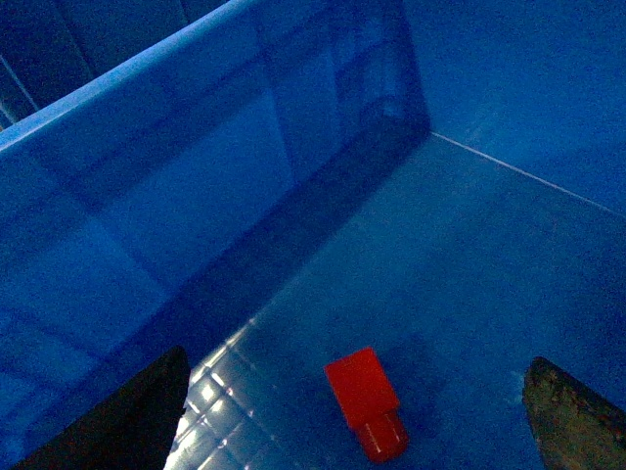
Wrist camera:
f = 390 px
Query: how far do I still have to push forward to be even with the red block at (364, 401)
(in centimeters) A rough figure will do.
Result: The red block at (364, 401): 6 centimeters.
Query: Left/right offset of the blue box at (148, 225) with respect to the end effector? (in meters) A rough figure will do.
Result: Should be 0.12 meters left.
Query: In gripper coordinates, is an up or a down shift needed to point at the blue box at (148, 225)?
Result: For pointing at the blue box at (148, 225), the required vertical shift in the gripper's own frame is down.
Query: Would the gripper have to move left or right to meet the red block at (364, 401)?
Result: Right, I think.
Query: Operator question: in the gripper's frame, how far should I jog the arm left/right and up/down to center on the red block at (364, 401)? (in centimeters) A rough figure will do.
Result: Move the gripper 2 centimeters right and 11 centimeters down.
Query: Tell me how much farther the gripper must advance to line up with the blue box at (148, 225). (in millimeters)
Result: 141 millimeters in the pointing direction.
